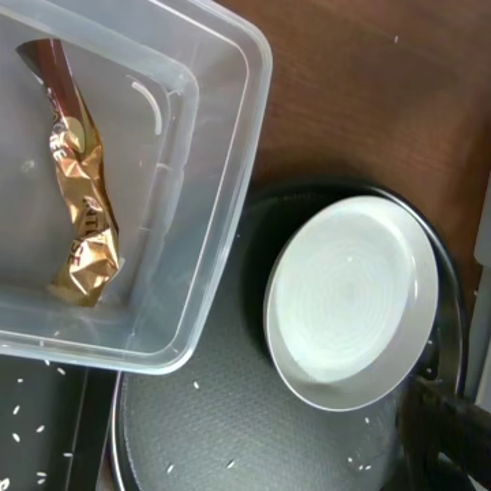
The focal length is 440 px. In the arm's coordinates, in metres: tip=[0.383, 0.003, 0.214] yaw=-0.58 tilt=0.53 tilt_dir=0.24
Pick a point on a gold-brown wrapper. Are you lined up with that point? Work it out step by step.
Gold-brown wrapper: at (90, 268)
Where the gripper would land: (68, 276)
Offset right in the picture ≈ 0.013 m
Offset up in the picture ≈ 0.005 m
Picture right, in the arm's axes = (cos(yaw), sin(yaw)) = (cos(-0.58), sin(-0.58)) = (0.836, -0.548)
Picture up, in the arm's axes = (-sin(yaw), cos(yaw)) = (0.548, 0.836)
Move = offset right · picture right + offset up · picture up = 0.013 · (0.836, -0.548) + 0.005 · (0.548, 0.836) = (0.014, -0.003) m
Target = tip + move = (0.383, 0.003) + (0.014, -0.003) = (0.397, 0.000) m
Length of the move = √(0.014² + (-0.003)²) = 0.014 m
Lined up (within 0.02 m)? 0.014 < 0.02, so yes
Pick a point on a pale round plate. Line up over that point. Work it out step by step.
Pale round plate: at (351, 300)
Where the gripper would land: (68, 276)
Offset right in the picture ≈ 0.251 m
Offset up in the picture ≈ -0.036 m
Picture right, in the arm's axes = (cos(yaw), sin(yaw)) = (cos(-0.58), sin(-0.58)) = (0.836, -0.548)
Picture up, in the arm's axes = (-sin(yaw), cos(yaw)) = (0.548, 0.836)
Move = offset right · picture right + offset up · picture up = 0.251 · (0.836, -0.548) + (-0.036) · (0.548, 0.836) = (0.190, -0.168) m
Target = tip + move = (0.383, 0.003) + (0.190, -0.168) = (0.573, -0.165) m
Length of the move = √(0.190² + (-0.168)²) = 0.254 m
Lined up already (within 0.02 m)? 0.254 ≥ 0.02, so no
